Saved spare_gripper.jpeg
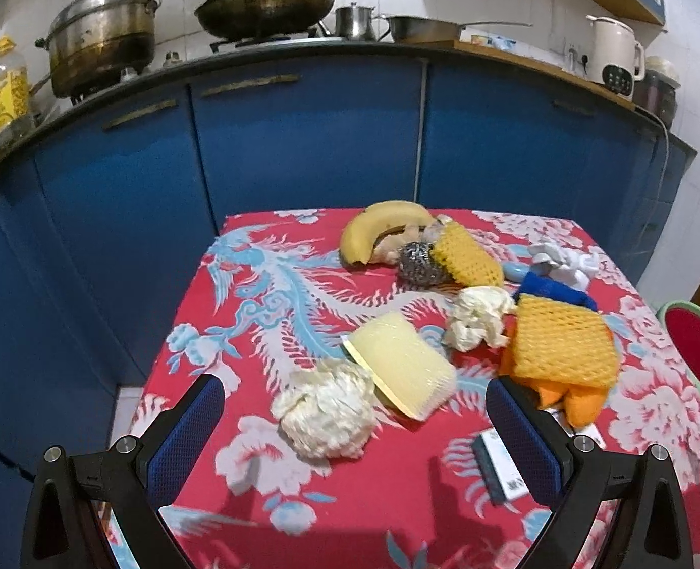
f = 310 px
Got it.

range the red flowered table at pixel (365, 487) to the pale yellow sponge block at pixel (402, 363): 8.9 cm
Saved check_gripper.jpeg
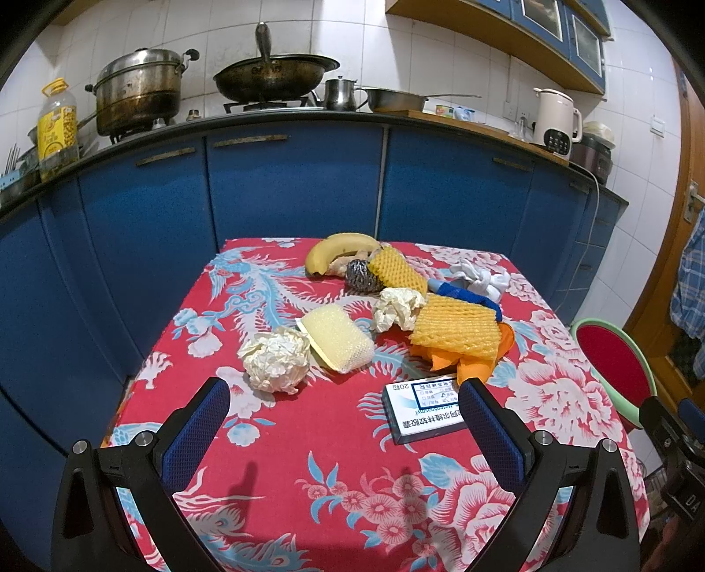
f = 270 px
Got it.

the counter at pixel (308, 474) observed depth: 16.9 cm
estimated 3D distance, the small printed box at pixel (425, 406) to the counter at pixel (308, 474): 10.6 cm
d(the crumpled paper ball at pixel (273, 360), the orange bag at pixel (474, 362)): 16.5 cm
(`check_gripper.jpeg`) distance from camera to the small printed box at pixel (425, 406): 20.1 cm
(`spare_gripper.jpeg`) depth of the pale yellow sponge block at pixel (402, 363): 21.0 cm
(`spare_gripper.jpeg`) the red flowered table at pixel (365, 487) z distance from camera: 16.0 cm
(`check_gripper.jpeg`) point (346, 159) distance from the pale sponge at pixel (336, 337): 42.7 cm
